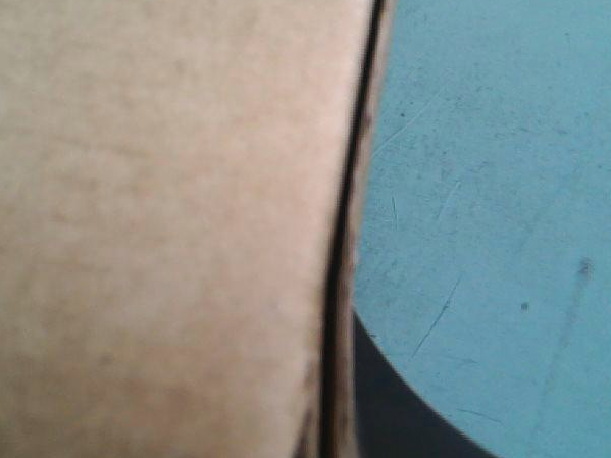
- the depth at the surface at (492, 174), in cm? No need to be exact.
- It's about 26 centimeters away.
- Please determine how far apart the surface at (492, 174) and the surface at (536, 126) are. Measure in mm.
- Straight line: 40 millimeters.
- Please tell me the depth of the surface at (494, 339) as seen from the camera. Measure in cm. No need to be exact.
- The surface at (494, 339) sits about 24 centimeters away.
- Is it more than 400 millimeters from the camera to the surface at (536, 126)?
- No
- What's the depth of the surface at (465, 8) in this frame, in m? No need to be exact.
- That's 0.30 meters.
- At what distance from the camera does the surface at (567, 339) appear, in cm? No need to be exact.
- About 24 centimeters from the camera.
